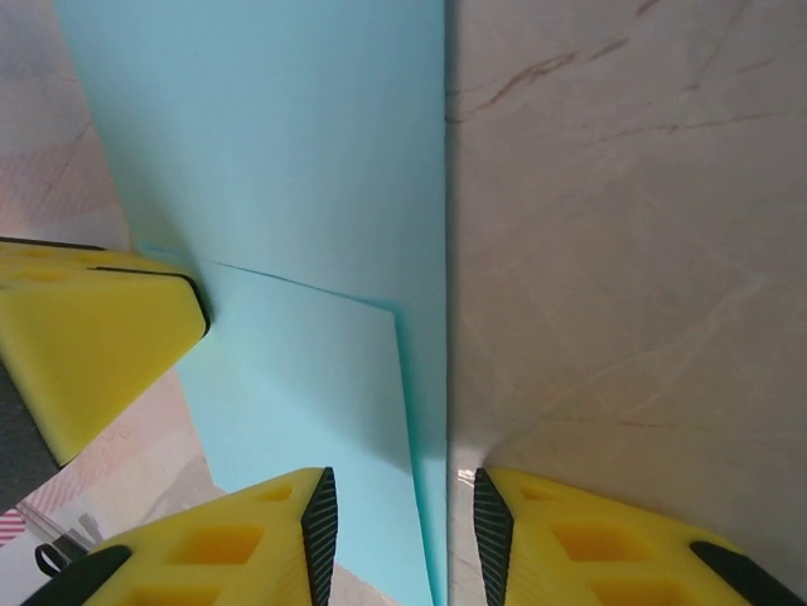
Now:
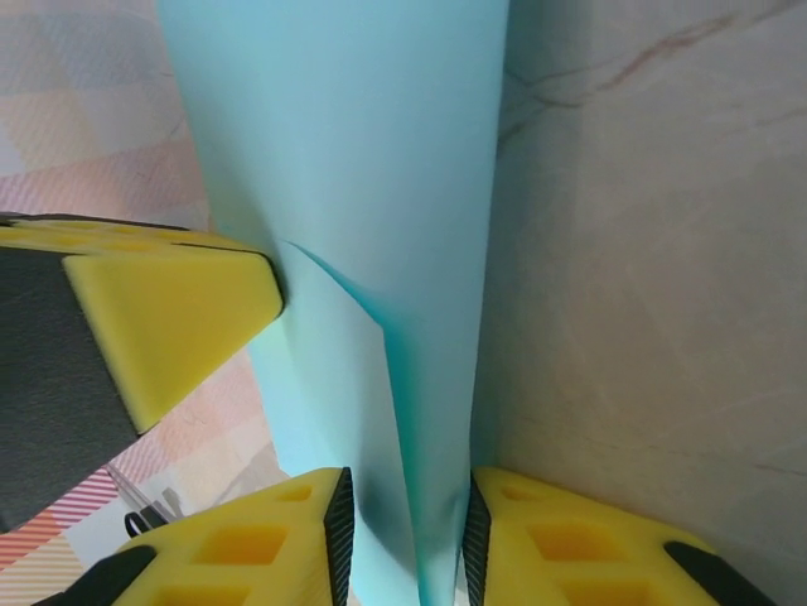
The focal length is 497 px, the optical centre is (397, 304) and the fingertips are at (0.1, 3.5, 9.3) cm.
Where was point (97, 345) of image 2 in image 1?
[12, 379]
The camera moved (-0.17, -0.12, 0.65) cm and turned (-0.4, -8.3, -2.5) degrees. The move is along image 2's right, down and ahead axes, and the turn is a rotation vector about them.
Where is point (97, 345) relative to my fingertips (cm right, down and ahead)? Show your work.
In image 1: (12, 379)
Lens distortion: too large to triangulate
Depth by eye ~ 8.8 cm
Right of the camera = (x - centre x) * depth / focal length = (97 - 397) * 8.8 / 497 = -5.3 cm
Down from the camera = (y - centre y) * depth / focal length = (345 - 304) * 8.8 / 497 = 0.7 cm
Offset = (right, down, depth) - fingertips = (-5.3, 0.7, 8.8) - (0.1, 3.5, 9.3) = (-5.4, -2.8, -0.5) cm
Between the fingers? no
